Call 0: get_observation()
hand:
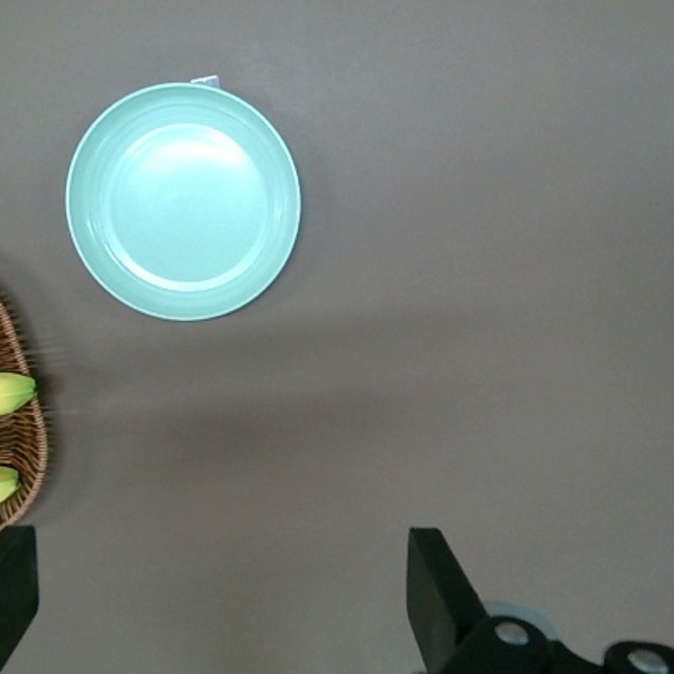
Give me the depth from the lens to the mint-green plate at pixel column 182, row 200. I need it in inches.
around 21.4 inches
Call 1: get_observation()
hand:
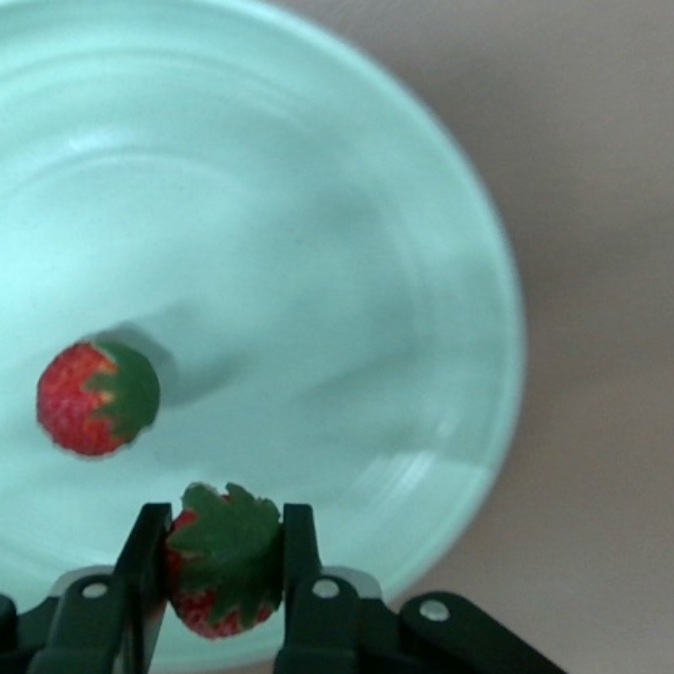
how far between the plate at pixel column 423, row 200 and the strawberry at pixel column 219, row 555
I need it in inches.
around 3.8 inches
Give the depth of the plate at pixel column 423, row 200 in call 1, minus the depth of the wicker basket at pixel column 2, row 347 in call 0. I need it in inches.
-15.2 inches
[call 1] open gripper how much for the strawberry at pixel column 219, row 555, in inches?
around 1.0 inches
